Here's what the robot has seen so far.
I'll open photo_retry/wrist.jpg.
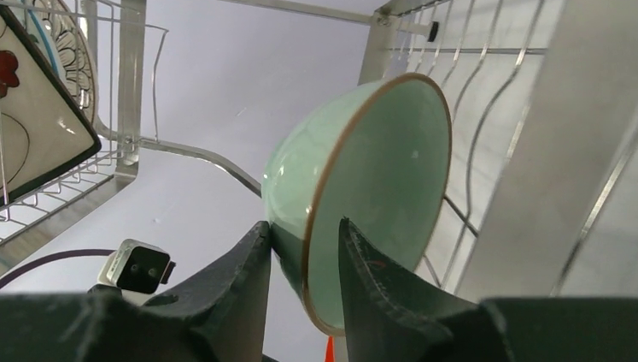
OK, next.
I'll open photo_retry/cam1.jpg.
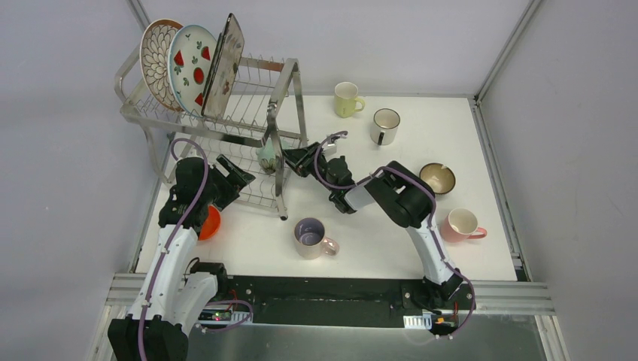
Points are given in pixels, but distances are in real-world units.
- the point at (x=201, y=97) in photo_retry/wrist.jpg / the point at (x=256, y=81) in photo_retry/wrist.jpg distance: 3.6in
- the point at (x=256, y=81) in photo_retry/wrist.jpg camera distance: 23.0in
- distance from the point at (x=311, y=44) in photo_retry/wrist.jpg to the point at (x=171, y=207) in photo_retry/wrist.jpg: 13.6in
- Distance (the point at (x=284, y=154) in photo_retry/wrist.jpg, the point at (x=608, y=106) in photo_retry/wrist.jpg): 4.0in
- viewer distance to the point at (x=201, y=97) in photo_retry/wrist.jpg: 22.9in
